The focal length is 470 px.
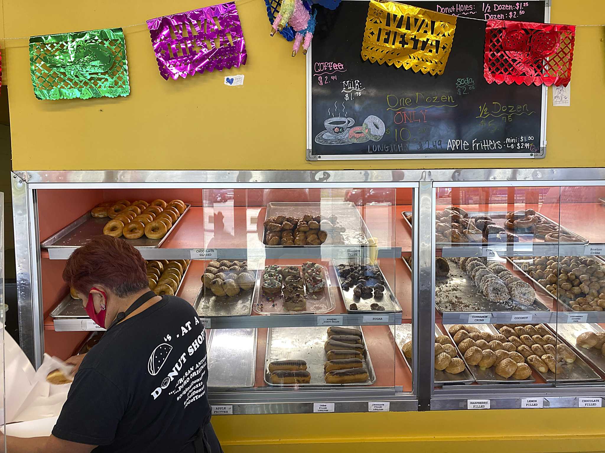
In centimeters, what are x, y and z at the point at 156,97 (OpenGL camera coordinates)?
(-77, 68, -246)

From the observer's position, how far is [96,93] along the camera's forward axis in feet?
7.92

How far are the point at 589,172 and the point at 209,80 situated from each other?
210cm

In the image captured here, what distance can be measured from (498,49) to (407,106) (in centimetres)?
56

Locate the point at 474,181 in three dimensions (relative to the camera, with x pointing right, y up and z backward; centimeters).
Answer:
(93, 25, -255)

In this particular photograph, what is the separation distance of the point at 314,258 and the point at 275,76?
3.33 feet

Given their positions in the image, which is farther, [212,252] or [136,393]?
[212,252]

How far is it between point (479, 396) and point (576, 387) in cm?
59

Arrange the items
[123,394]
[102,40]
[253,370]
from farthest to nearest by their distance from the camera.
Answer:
[253,370] → [102,40] → [123,394]

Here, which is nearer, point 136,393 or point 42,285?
point 136,393

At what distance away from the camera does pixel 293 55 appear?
2.41 m

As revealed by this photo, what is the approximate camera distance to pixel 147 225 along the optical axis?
112 inches

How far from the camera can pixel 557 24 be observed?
2453 mm

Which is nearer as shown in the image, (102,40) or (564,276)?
(102,40)

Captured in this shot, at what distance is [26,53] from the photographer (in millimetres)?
2396

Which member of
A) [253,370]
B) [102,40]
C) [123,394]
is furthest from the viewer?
[253,370]

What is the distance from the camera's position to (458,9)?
2451 millimetres

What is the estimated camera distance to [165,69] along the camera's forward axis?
94.3 inches

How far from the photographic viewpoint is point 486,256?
9.10 feet

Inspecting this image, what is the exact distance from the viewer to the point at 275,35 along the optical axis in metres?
2.43

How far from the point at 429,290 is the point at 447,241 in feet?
1.03

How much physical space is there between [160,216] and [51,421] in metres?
1.41

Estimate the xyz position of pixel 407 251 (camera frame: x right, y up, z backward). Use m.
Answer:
(0.59, -0.14, -2.65)
